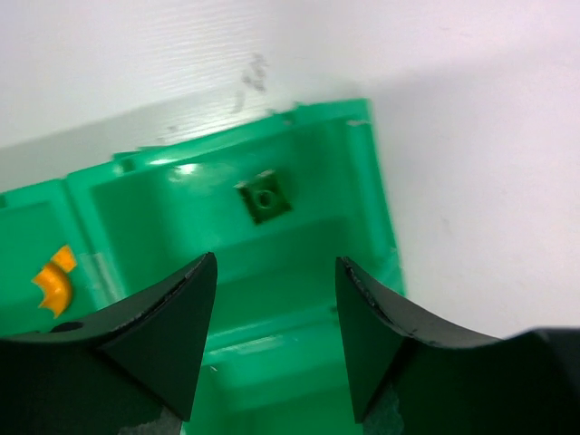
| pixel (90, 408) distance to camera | 6 cm |
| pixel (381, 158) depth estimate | 27 cm |
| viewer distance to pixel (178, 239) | 28 cm |
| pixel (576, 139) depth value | 27 cm |
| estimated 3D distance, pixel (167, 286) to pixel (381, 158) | 21 cm |
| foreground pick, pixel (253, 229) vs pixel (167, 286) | Pixel (167, 286) |
